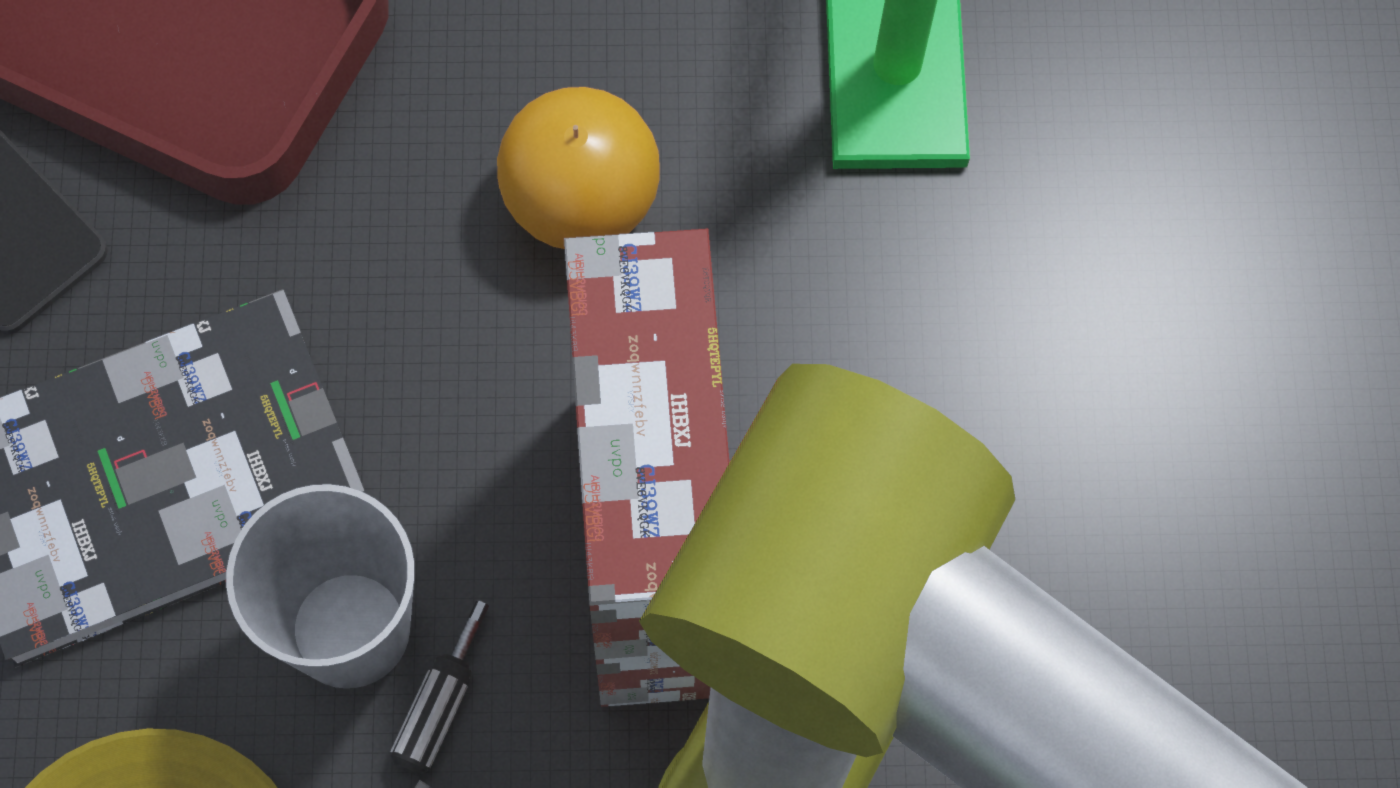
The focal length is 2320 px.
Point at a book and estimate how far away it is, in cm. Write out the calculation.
Location: (153, 472)
Opposite edges: (99, 360), (193, 595)
Apparent size = sqrt((193 - 99)^2 + (595 - 360)^2) = 253 px
Actual size ≈ 13.1 cm
Depth = focal length * actual size / apparent size = 2320 * 13.1 / 253 = 120.1 cm
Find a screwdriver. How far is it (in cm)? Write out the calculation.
Location: (436, 702)
Opposite edges: (405, 770), (483, 602)
Apparent size = sqrt((483 - 405)^2 + (770 - 602)^2) = 185 px
Actual size ≈ 9.0 cm
Depth = focal length * actual size / apparent size = 2320 * 9.0 / 185 = 112.9 cm
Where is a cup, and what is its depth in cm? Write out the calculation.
Location: (325, 584)
Opposite edges: (312, 677), (327, 485)
Apparent size = sqrt((327 - 312)^2 + (677 - 485)^2) = 193 px
Actual size ≈ 8.8 cm
Depth = focal length * actual size / apparent size = 2320 * 8.8 / 193 = 105.8 cm
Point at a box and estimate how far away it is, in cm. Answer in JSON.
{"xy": [642, 436], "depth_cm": 96.6}
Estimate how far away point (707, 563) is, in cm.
62.0
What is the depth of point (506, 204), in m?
1.185
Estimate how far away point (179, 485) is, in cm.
115.3
